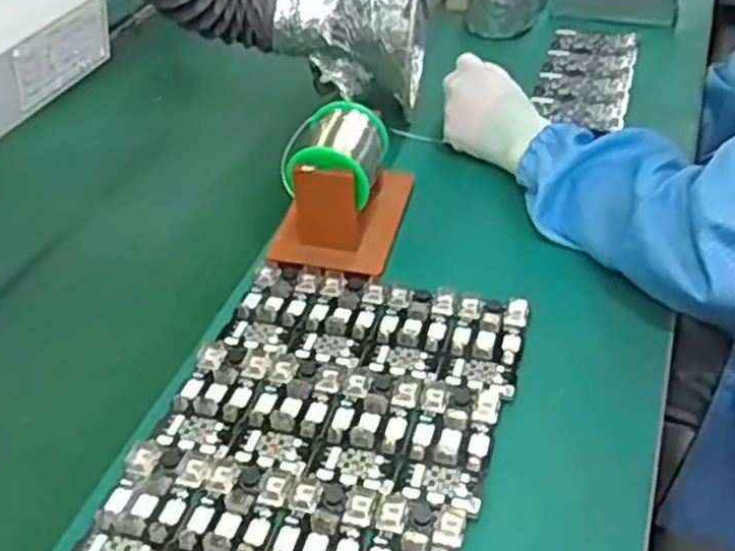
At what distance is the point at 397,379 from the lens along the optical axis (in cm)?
56.7

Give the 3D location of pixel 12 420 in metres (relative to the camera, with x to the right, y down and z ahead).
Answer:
(-0.260, 0.106, 0.595)

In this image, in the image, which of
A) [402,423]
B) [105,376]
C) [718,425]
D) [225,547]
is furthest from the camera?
[718,425]

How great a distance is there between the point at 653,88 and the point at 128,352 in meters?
0.616

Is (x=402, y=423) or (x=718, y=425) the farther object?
(x=718, y=425)

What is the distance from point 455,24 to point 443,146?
0.270 meters

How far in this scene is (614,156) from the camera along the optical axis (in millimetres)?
646

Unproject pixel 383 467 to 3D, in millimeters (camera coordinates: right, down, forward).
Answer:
(11, 123, 515)

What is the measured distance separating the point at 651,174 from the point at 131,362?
0.426 metres

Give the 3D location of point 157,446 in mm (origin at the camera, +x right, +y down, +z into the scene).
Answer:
(-140, 114, 537)

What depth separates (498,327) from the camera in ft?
1.968

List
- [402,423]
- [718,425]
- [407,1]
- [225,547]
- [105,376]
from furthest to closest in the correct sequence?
[718,425] > [407,1] > [105,376] > [402,423] > [225,547]

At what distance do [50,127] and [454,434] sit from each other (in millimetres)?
584

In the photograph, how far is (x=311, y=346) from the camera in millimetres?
594

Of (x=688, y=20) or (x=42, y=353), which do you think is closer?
(x=42, y=353)

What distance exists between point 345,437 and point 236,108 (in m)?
0.554

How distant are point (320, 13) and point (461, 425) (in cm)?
43.4

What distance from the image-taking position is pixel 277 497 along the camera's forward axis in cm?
50.4

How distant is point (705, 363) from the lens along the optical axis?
0.796 meters

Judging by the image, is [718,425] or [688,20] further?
[688,20]

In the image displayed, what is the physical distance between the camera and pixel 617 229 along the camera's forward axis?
60.0 cm

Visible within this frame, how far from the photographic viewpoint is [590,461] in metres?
0.506

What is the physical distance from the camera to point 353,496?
0.501 metres
